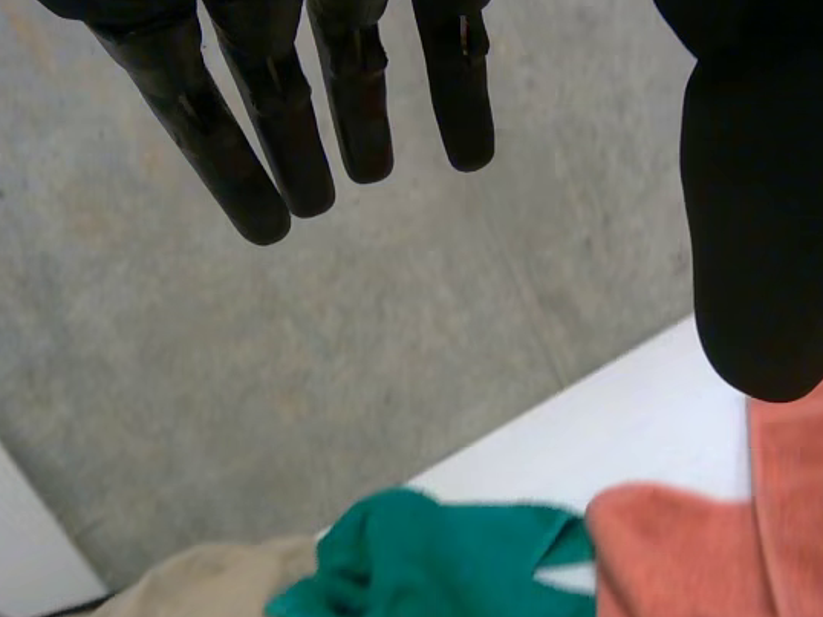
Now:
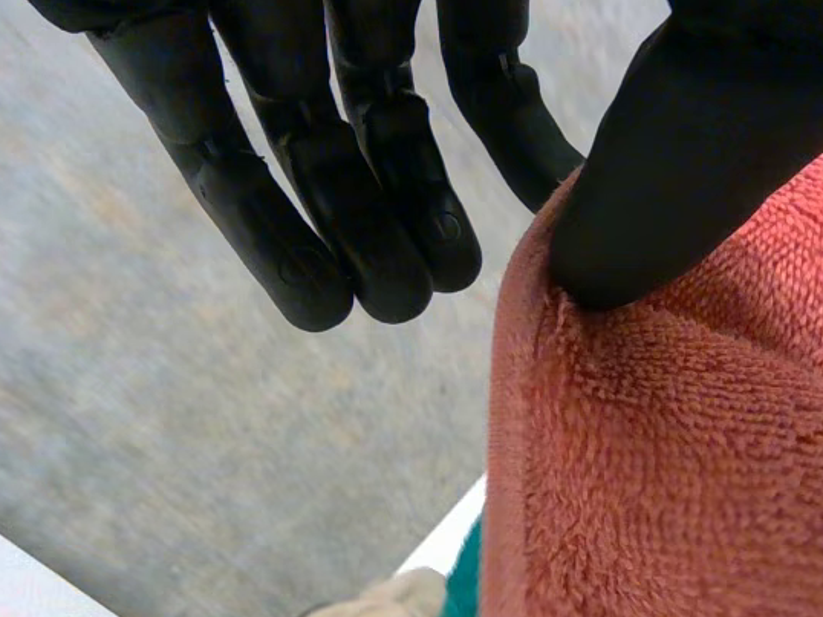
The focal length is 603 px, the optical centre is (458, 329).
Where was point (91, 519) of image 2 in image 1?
[48, 414]
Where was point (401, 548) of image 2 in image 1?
[308, 526]
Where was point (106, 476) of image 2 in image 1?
[74, 381]
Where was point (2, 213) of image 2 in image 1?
[64, 137]
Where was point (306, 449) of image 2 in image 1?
[253, 412]
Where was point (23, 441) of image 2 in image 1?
[16, 329]
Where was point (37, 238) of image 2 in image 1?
[86, 165]
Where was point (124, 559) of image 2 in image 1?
[66, 457]
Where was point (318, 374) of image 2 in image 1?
[284, 351]
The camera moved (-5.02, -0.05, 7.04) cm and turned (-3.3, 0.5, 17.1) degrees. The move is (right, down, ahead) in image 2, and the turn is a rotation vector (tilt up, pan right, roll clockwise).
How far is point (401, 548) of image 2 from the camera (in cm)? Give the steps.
In image 1: (308, 526)
Lens distortion: small
Corrected for the turn = (308, 526) rotated by (3.3, -0.5, -17.1) degrees = (364, 524)
Disparity in x = 364 - 401 = -37 px
Pixels from centre = 364 - 458 = -94 px
Depth = (focal length * move right - pixels from centre * move ahead) / disparity = (603 * (-5.02) - (-94) * 7.04) / (-37) = (-3027.06 - (-661.76)) / (-37) = -2365.3 / (-37) = 63.9 cm
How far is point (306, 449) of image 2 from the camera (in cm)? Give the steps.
In image 1: (253, 412)
Lens distortion: small
Corrected for the turn = (253, 412) rotated by (3.3, -0.5, -17.1) degrees = (277, 434)
Disparity in x = 277 - 306 = -29 px
Pixels from centre = 277 - 458 = -181 px
Depth = (focal length * move right - pixels from centre * move ahead) / disparity = (603 * (-5.02) - (-181) * 7.04) / (-29) = (-3027.06 - (-1274.24)) / (-29) = -1752.82 / (-29) = 60.4 cm
